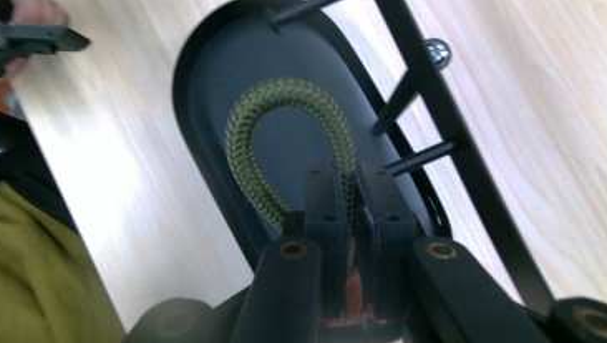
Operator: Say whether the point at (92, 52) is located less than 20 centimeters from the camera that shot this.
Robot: No
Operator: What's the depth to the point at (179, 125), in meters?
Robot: Its depth is about 0.294 meters.
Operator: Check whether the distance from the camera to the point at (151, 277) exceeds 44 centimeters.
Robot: No
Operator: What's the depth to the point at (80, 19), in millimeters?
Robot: 333 millimeters from the camera.
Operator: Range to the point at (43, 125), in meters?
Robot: The point at (43, 125) sits about 0.333 meters away.
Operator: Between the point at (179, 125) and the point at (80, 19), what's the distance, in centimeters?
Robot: Roughly 15.1 centimeters.
